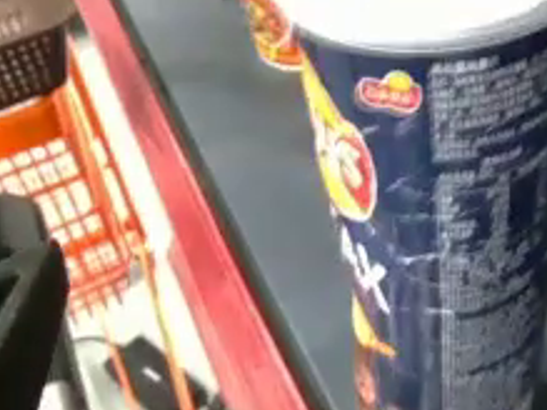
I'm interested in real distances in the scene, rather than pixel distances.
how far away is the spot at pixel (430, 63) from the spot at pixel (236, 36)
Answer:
Roughly 402 millimeters.
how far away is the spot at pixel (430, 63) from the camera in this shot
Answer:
Roughly 161 millimeters.
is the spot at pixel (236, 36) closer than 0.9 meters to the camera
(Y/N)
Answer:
Y.
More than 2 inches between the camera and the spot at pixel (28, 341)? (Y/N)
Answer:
Y.
